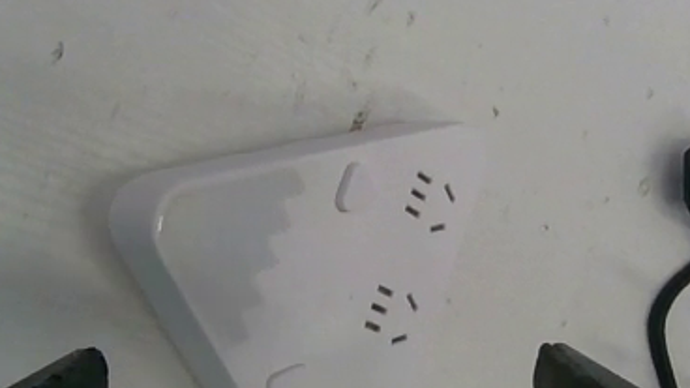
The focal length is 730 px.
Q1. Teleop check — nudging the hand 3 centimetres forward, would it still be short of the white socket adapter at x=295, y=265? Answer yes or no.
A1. Yes

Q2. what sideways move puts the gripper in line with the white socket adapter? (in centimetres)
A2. From here, 1.2 centimetres to the left.

